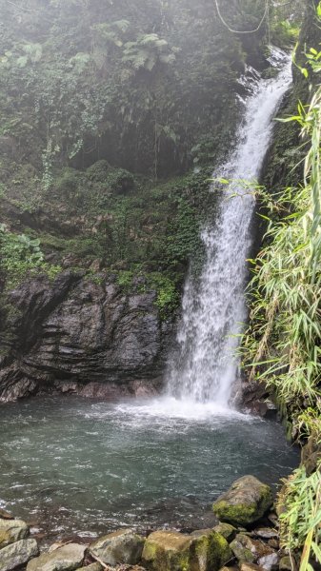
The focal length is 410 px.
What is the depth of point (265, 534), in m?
4.45
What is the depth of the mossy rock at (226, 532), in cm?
441.4
